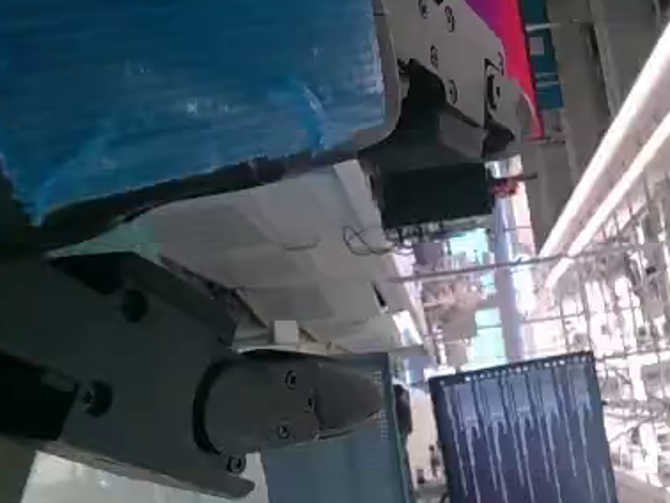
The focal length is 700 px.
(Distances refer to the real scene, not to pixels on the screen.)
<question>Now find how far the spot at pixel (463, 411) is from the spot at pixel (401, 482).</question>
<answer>Roughly 0.35 m.</answer>
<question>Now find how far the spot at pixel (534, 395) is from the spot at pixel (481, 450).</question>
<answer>Roughly 0.16 m.</answer>
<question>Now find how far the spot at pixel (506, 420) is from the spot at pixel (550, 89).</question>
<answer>Roughly 3.72 m.</answer>
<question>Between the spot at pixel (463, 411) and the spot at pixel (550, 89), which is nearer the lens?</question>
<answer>The spot at pixel (463, 411).</answer>
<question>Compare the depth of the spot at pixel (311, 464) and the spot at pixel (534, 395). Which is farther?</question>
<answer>The spot at pixel (534, 395).</answer>
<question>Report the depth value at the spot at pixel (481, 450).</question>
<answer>Roughly 1.43 m.</answer>
